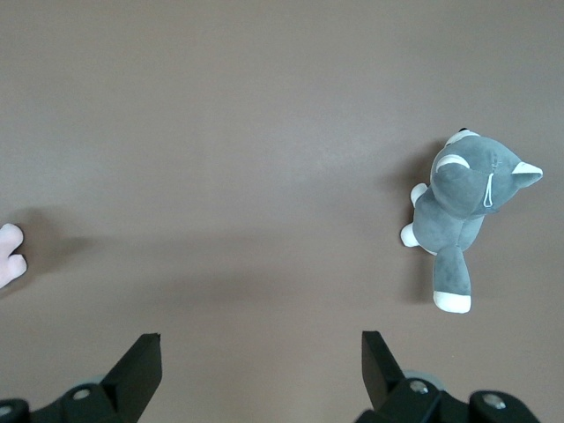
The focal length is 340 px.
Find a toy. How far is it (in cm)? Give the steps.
Pixel: (12, 264)
Opposite edges: (13, 225), (13, 278)
Span in pixels = 278 - 225 = 53 px
Actual span ≈ 9.2 cm
Distance = focal length · actual span / span in pixels = 340 · 9.2 / 53 = 59.0 cm
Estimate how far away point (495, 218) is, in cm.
60.2
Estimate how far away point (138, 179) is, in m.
0.59
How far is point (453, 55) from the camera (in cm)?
57.9
